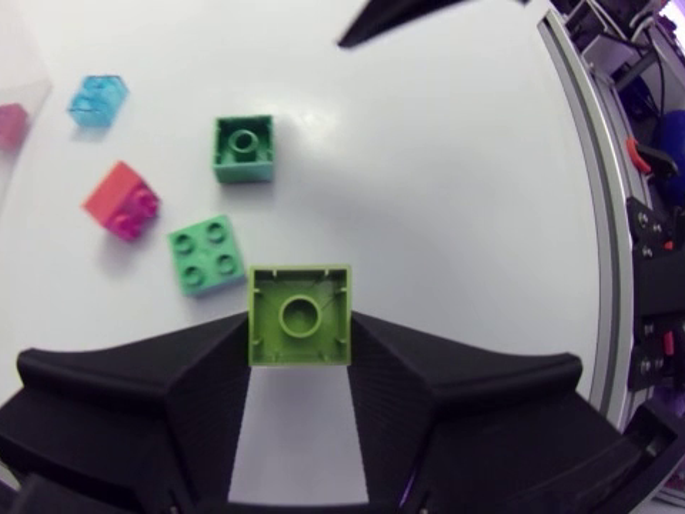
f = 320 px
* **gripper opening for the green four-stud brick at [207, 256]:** 0.032 m
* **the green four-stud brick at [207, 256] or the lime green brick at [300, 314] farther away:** the green four-stud brick
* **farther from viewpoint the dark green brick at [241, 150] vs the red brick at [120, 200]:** the dark green brick
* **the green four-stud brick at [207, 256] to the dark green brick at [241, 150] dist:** 0.057 m
